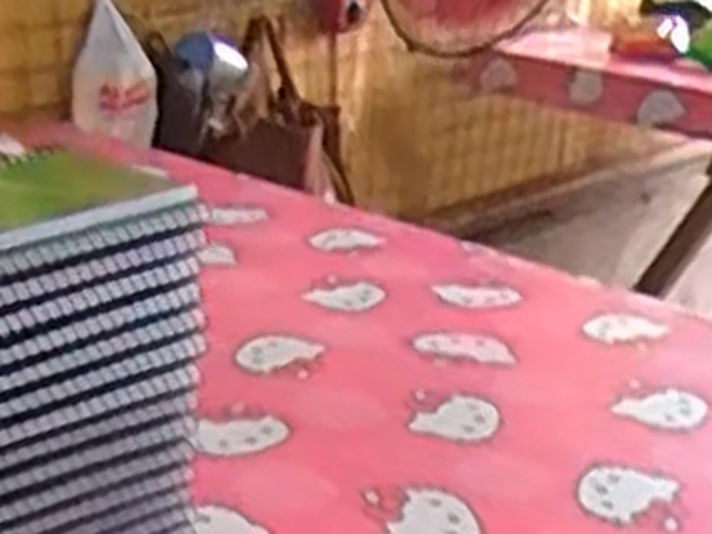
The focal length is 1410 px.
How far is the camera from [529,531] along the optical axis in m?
0.91

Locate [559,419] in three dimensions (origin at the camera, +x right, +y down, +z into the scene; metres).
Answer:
(0.153, 0.115, 1.072)

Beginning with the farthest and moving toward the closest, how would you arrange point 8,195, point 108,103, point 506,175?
point 506,175, point 108,103, point 8,195

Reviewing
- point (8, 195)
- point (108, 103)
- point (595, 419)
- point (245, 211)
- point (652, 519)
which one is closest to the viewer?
point (8, 195)

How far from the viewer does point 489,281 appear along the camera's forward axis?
131.2 cm

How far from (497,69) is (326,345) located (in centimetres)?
133.8

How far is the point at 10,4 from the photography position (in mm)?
1833

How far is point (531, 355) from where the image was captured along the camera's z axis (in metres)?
1.17

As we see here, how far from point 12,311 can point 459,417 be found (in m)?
0.58

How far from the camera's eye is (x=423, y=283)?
4.348 feet

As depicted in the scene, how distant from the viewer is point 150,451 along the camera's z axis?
0.59 m

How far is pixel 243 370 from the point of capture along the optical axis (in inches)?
43.90

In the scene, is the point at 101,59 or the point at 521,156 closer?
the point at 101,59

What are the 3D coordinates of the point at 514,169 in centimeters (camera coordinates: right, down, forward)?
(30.9, -19.1, 278.2)

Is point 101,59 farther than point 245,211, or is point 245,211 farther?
point 101,59

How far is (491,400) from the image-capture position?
109.8 cm

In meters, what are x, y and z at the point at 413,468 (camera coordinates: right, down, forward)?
(0.040, 0.140, 0.978)

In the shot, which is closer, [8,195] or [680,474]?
[8,195]

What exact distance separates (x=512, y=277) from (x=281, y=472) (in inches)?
17.62

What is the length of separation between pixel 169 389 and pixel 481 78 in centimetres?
190.1

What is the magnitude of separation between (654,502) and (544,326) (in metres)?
0.31

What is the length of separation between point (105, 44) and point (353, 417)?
988mm

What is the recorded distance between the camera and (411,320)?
1246 mm
